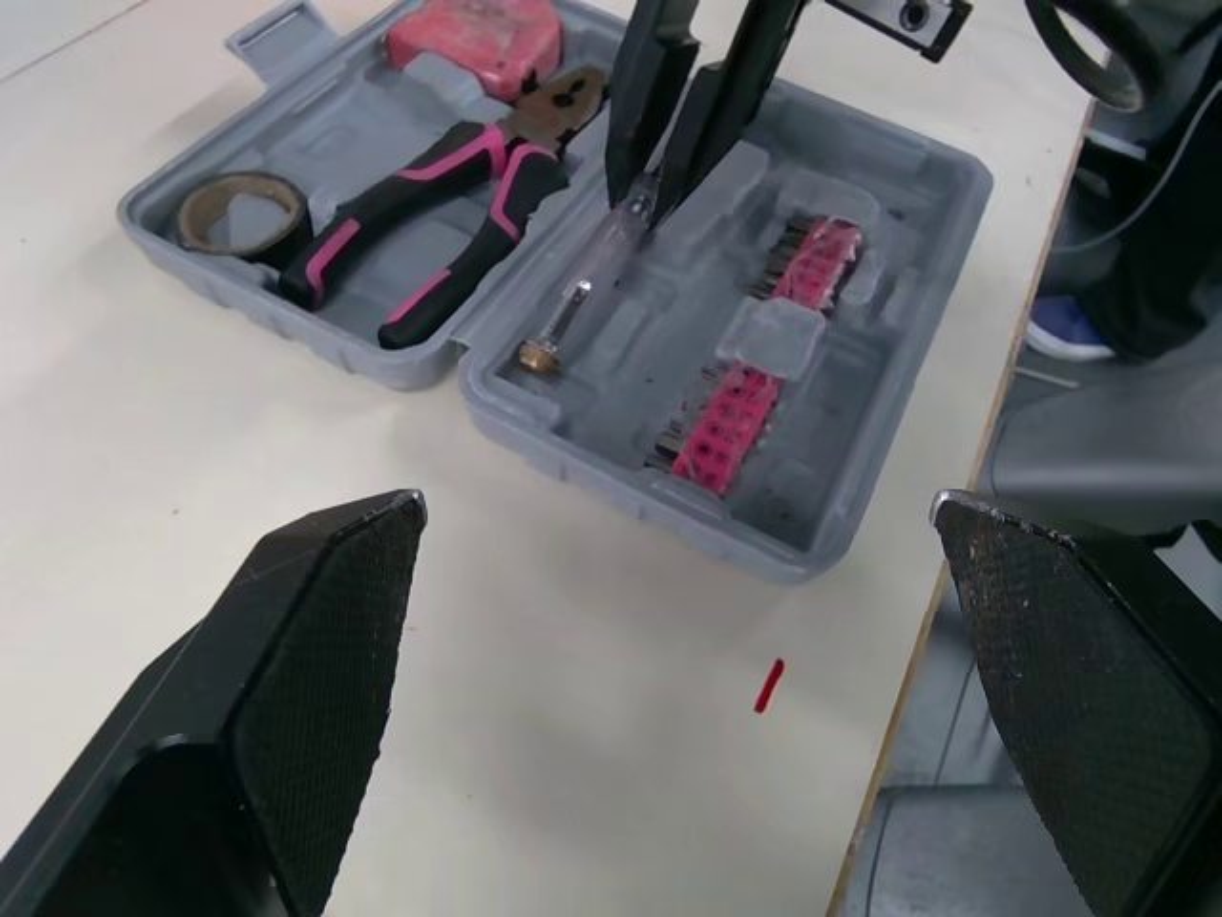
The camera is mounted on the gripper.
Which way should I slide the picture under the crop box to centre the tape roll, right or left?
Right

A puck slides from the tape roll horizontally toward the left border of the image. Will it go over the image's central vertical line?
No

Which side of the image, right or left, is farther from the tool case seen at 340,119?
Right

